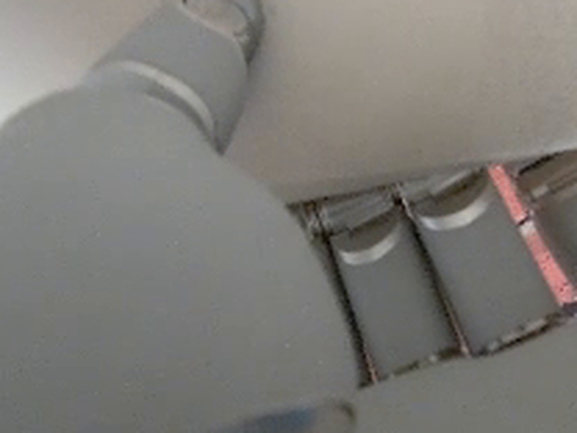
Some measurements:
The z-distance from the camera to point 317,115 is 13.3 cm.
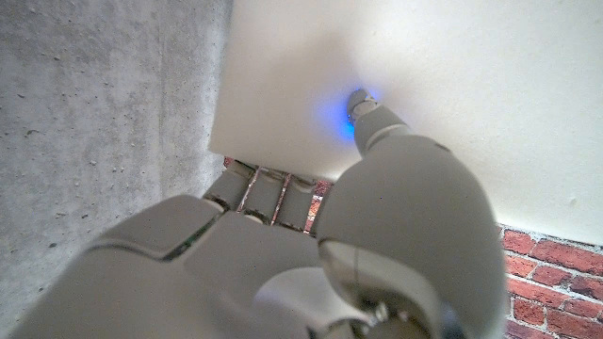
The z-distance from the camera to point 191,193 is 70.5 cm.
